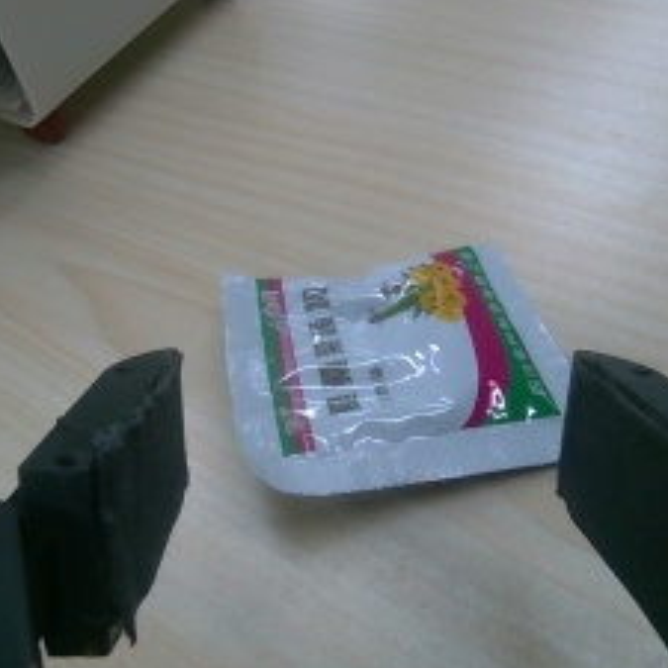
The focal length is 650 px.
I'm wondering how far the sachet at (396, 372) is from the dispenser at (4, 48). (in centimetres) Return JSON.
=> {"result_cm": 15.6}
what is distance of the dispenser to the camera
(in centimetres) Return JSON.
=> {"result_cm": 19.6}
Would you mind estimating how wide the sachet is? (in centimetres) Return JSON.
=> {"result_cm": 8.2}
I want to know how far the sachet is from the camera. (in centimetres) Return JSON.
=> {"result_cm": 15.3}
